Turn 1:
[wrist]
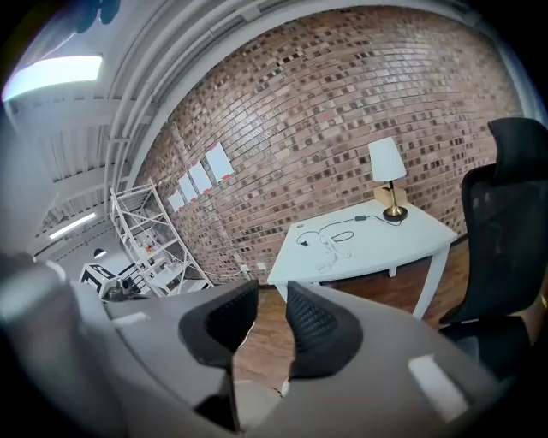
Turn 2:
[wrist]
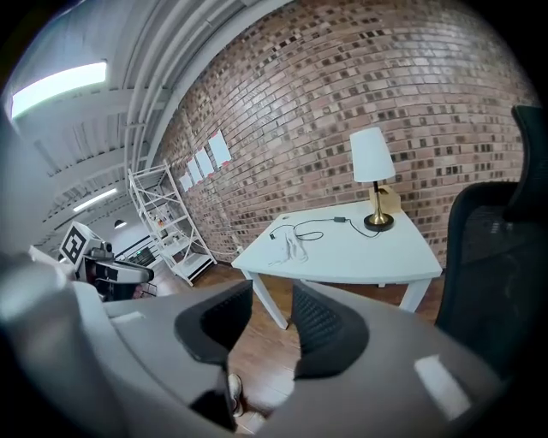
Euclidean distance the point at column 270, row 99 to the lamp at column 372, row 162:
0.79 meters
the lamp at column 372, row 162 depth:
0.35 meters
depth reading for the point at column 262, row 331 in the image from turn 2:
0.87 meters
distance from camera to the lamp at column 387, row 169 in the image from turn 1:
0.42 meters
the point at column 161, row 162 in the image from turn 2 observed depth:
1.78 meters
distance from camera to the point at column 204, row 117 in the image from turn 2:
0.99 meters
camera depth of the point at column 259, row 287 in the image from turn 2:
0.68 meters
